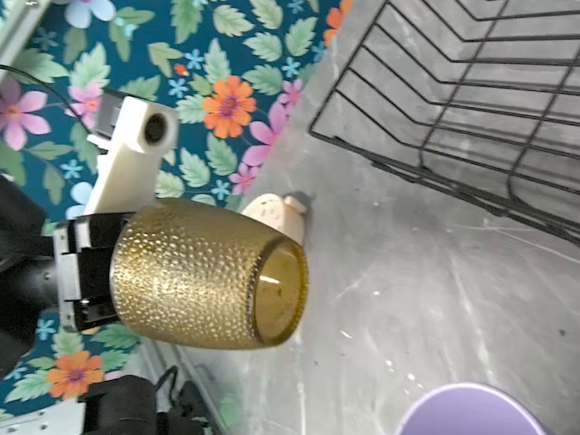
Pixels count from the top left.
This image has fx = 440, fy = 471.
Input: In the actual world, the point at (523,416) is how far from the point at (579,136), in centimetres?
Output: About 26 centimetres, straight-line.
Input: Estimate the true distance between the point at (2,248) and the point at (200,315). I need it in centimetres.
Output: That's roughly 19 centimetres.
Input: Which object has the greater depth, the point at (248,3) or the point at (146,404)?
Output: Farther: the point at (248,3)
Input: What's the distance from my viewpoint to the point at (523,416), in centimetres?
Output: Estimated at 20 centimetres.
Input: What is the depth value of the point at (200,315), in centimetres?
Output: That's 20 centimetres.
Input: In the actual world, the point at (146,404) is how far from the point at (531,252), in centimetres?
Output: roughly 40 centimetres
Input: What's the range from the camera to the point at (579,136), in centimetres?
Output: About 36 centimetres.
